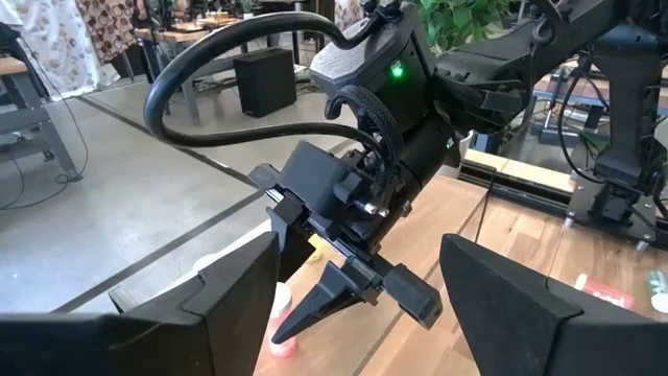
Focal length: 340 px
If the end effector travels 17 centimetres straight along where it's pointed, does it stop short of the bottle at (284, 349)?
No.
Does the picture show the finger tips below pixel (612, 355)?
No.
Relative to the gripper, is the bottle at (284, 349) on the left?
Yes.
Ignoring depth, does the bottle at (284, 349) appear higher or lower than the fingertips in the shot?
Lower.
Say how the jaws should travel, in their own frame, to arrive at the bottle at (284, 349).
Left 5.2 centimetres, then down 15.4 centimetres, then forward 11.2 centimetres.
